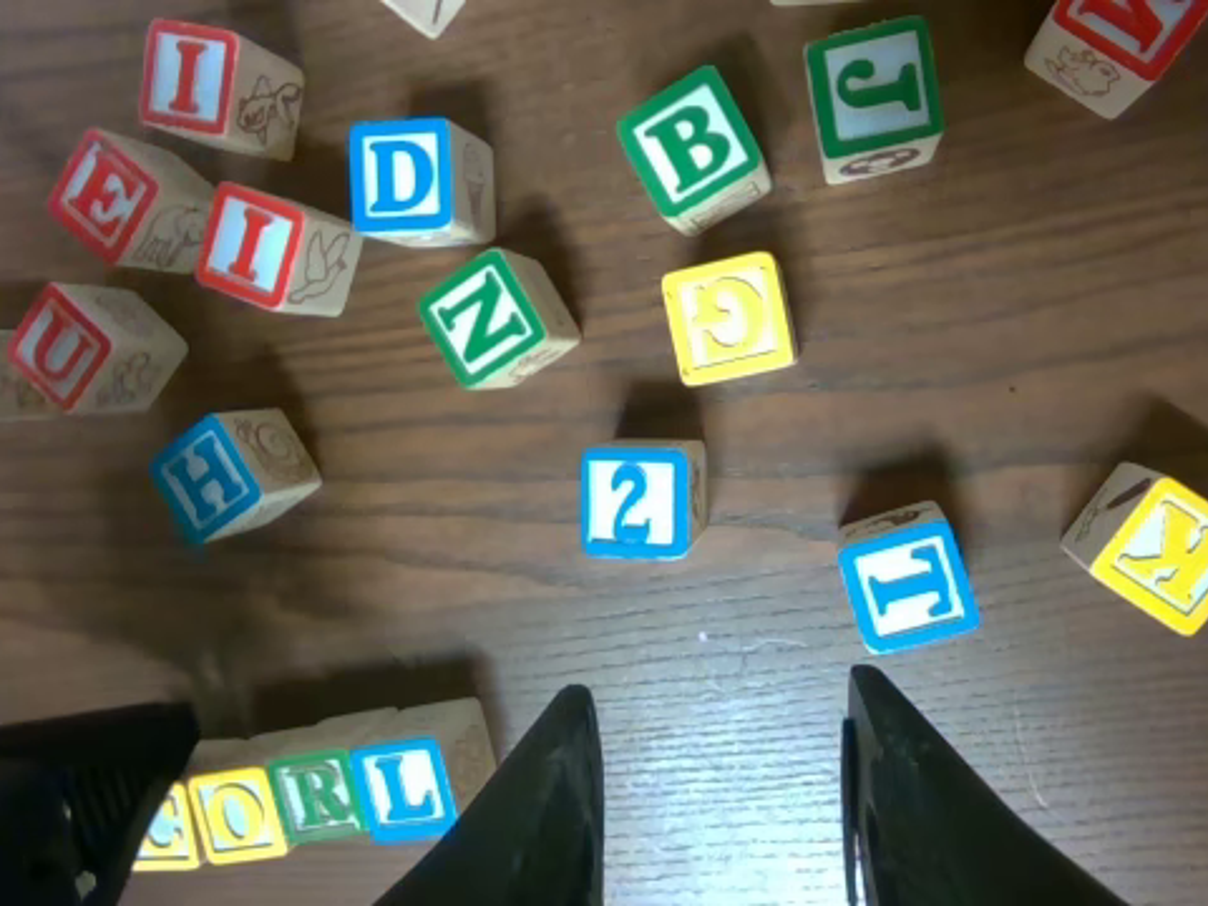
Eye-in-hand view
teleop here, will the yellow block located at (726, 293) fit between the pads at 7.2 cm open?
Answer: Yes
How far away from the viewer does the yellow cube located at (235, 804) sit?
Answer: Depth: 25.2 cm.
